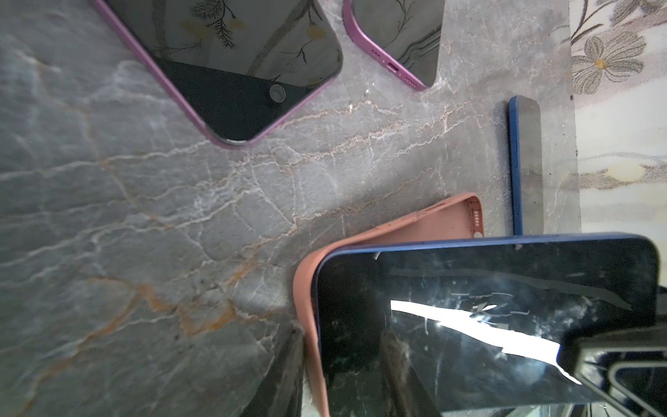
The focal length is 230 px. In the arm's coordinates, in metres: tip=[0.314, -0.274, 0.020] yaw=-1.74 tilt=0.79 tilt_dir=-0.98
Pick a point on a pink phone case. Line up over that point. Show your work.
Pink phone case: pixel (457, 223)
Going straight down, the gripper lands at: (339, 340)
Gap right in the image ≈ 0.109 m
Gap up in the image ≈ 0.042 m
Image right, in the arm's axes = (cos(yaw), sin(yaw)) = (cos(-1.74), sin(-1.74)) = (-0.168, -0.986)
Image up, in the arm's axes = (-sin(yaw), cos(yaw)) = (0.986, -0.168)
Move = gap right * image right + gap up * image up = 0.109 * (-0.168, -0.986) + 0.042 * (0.986, -0.168) = (0.023, -0.115) m
New position = tip + move = (0.314, -0.274) + (0.023, -0.115) = (0.337, -0.389) m
Distance to move = sqrt(0.023^2 + (-0.115)^2) = 0.117 m
Lined up before the move (within 0.02 m)? 0.117 >= 0.02, so no
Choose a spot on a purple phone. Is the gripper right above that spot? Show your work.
Purple phone: pixel (241, 59)
Going straight down, the gripper lands at: (339, 340)
Gap right in the image ≈ -0.037 m
Gap up in the image ≈ 0.098 m
Image right, in the arm's axes = (cos(yaw), sin(yaw)) = (cos(-1.74), sin(-1.74)) = (-0.168, -0.986)
Image up, in the arm's axes = (-sin(yaw), cos(yaw)) = (0.986, -0.168)
Move = gap right * image right + gap up * image up = -0.037 * (-0.168, -0.986) + 0.098 * (0.986, -0.168) = (0.103, 0.020) m
New position = tip + move = (0.314, -0.274) + (0.103, 0.020) = (0.417, -0.254) m
Distance to move = sqrt(0.103^2 + 0.020^2) = 0.105 m
Lined up (within 0.02 m)? 0.105 >= 0.02, so no
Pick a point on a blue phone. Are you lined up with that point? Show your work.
Blue phone: pixel (524, 109)
Going straight down, the gripper lands at: (339, 340)
Gap right in the image ≈ 0.236 m
Gap up in the image ≈ 0.151 m
Image right, in the arm's axes = (cos(yaw), sin(yaw)) = (cos(-1.74), sin(-1.74)) = (-0.168, -0.986)
Image up, in the arm's axes = (-sin(yaw), cos(yaw)) = (0.986, -0.168)
Move = gap right * image right + gap up * image up = 0.236 * (-0.168, -0.986) + 0.151 * (0.986, -0.168) = (0.109, -0.258) m
New position = tip + move = (0.314, -0.274) + (0.109, -0.258) = (0.423, -0.532) m
Distance to move = sqrt(0.109^2 + (-0.258)^2) = 0.280 m
Lined up (within 0.02 m)? 0.280 >= 0.02, so no
